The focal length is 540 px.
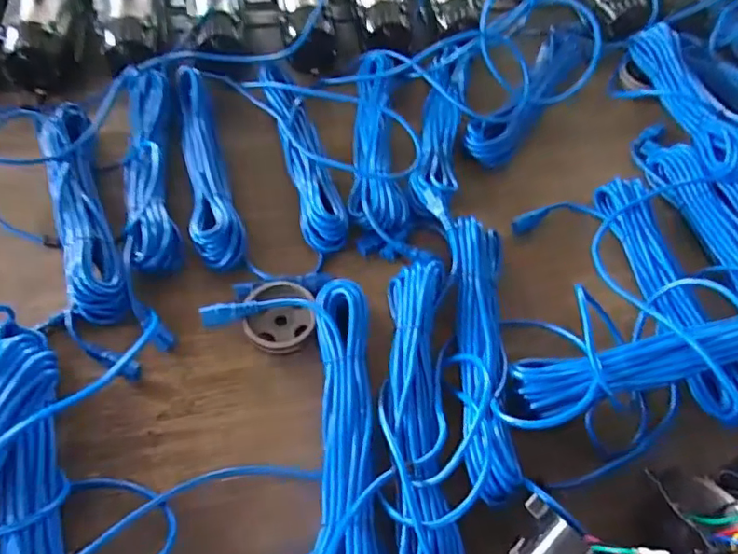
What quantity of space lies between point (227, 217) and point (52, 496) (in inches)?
14.15

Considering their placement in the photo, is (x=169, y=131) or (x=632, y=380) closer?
(x=632, y=380)

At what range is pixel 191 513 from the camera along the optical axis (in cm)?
54.5

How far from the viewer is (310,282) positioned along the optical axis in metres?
0.674

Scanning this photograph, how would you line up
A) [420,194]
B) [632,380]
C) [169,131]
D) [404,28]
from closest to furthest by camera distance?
[632,380] → [420,194] → [169,131] → [404,28]

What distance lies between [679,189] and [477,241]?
347 millimetres

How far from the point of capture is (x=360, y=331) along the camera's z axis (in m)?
0.610

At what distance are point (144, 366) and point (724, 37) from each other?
112.7 centimetres

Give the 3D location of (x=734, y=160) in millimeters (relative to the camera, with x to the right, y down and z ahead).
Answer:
(508, -161, 751)

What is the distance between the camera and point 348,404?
572mm

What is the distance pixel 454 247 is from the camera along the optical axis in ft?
2.245

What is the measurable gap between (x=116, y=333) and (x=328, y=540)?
0.353 metres

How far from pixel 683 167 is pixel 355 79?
52.5 cm

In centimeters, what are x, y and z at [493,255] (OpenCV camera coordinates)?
(16.2, -2.8, 70.3)

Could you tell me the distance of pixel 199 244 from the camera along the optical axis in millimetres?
682

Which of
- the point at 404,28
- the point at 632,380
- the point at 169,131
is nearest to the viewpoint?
the point at 632,380

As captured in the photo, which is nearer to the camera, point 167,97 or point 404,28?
point 167,97

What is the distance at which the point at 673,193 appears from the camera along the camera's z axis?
0.804 meters

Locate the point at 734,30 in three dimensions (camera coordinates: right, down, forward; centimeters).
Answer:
(68.1, -45.9, 100.7)

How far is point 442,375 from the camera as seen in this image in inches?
23.64

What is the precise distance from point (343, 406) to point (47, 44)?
739 millimetres

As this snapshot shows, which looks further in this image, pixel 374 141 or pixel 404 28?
pixel 404 28

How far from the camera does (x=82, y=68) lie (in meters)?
0.928
